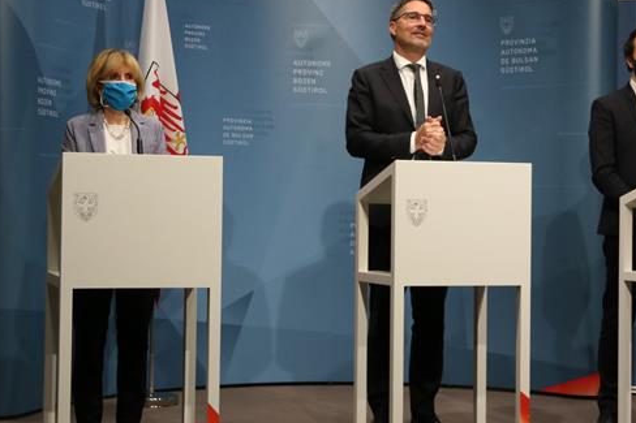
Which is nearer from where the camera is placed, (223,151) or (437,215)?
(437,215)

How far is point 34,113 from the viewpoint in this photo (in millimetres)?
4398

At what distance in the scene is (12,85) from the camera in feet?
14.1

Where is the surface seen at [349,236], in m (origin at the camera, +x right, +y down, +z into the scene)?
(0.17, 0.13, 5.29)

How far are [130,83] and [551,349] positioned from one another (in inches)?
105

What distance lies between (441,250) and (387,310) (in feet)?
1.79

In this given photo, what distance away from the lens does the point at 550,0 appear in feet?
16.4

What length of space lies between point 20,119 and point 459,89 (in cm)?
190

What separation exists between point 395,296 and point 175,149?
182 cm

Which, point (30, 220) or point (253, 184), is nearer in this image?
point (30, 220)

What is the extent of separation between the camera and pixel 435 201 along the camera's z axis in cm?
311

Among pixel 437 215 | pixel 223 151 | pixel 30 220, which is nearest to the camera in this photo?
pixel 437 215

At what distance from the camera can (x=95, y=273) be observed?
2.92m

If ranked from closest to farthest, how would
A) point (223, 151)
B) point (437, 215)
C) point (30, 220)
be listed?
point (437, 215), point (30, 220), point (223, 151)

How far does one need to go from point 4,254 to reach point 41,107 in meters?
0.66

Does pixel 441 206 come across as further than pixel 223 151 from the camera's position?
No

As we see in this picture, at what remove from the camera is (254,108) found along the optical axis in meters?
5.21

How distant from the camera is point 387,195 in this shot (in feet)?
10.8

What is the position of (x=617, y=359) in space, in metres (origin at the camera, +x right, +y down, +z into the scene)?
(1.16, 0.58, 3.87)

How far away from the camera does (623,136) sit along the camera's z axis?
386 centimetres

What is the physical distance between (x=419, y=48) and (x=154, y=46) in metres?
1.55

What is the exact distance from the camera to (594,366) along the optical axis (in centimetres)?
489

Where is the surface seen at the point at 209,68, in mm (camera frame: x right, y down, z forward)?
(-556, -734, 5147)
